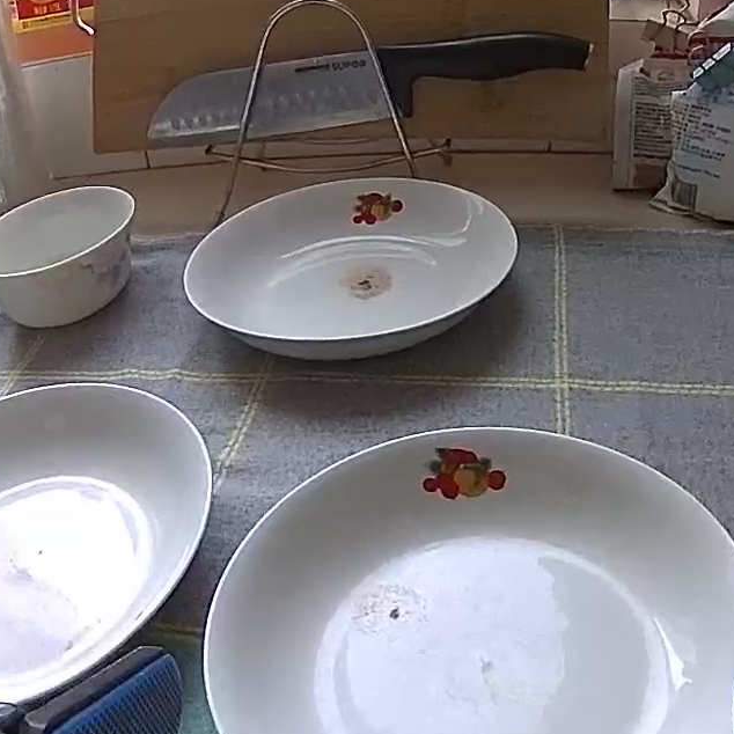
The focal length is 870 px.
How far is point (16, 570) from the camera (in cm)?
32.5
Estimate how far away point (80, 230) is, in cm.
49.4
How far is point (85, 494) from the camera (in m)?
0.355
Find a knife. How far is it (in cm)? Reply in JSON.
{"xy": [313, 93], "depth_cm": 50.5}
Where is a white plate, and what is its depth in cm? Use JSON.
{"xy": [474, 641], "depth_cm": 29.5}
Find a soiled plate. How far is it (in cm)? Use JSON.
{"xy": [331, 271], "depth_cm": 48.3}
